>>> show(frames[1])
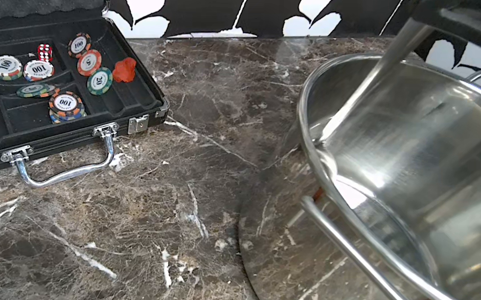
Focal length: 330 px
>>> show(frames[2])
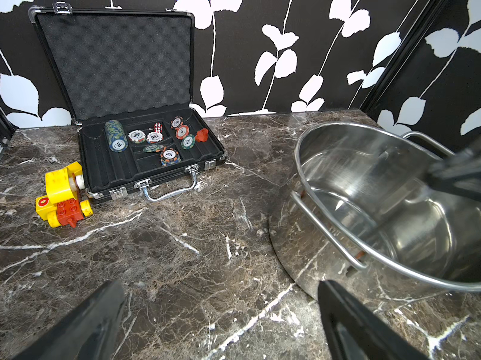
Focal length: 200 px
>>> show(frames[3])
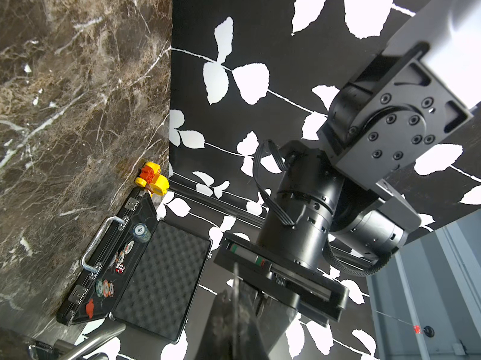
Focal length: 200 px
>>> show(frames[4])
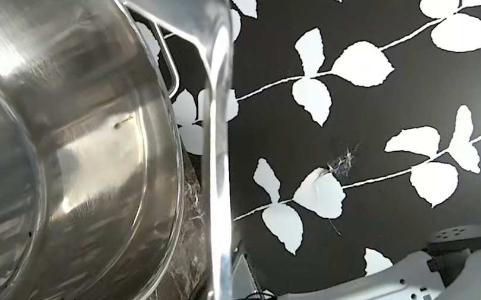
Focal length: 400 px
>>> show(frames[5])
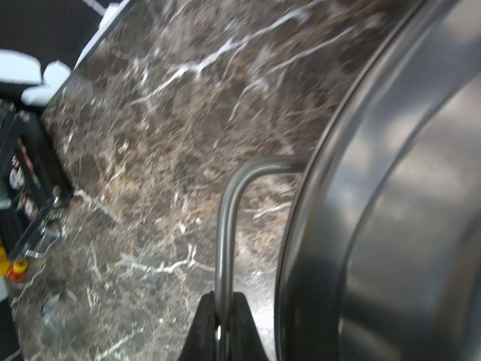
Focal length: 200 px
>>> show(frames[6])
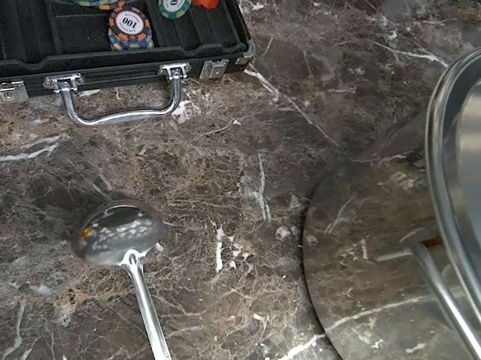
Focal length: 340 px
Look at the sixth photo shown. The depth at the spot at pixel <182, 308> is 28.2 centimeters.
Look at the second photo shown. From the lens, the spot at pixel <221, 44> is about 51.7 centimeters away.
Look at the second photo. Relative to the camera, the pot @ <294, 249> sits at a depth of 31.1 centimeters.
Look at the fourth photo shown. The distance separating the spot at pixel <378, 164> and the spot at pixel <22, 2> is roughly 65.7 centimeters.
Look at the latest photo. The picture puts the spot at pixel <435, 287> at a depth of 16.7 centimeters.
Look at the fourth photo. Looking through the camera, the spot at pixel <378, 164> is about 78.3 centimeters away.
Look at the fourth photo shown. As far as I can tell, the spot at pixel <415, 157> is 76.4 centimeters from the camera.
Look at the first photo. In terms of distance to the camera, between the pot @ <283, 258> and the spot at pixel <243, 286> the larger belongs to the spot at pixel <243, 286>.
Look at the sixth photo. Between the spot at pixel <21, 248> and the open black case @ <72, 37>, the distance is 19.9 centimeters.
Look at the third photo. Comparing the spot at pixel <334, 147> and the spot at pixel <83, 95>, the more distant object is the spot at pixel <83, 95>.
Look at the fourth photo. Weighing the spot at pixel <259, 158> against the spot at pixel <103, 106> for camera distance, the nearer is the spot at pixel <103, 106>.
